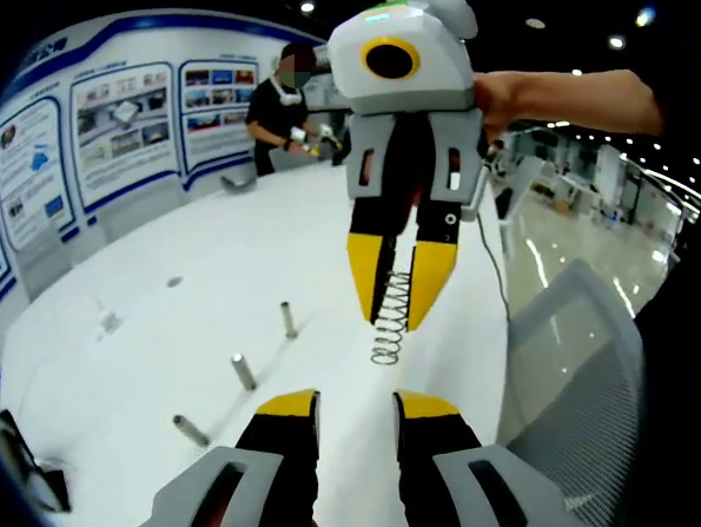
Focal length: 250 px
Give me the depth of pixel (x=410, y=408). Answer in cm. Number only.
Answer:
8.2
Range to pixel (x=339, y=68) in cm? Number only.
Answer:
10.3
What's the range from the camera to pixel (x=480, y=406) in cm? Number only.
Answer:
22.5
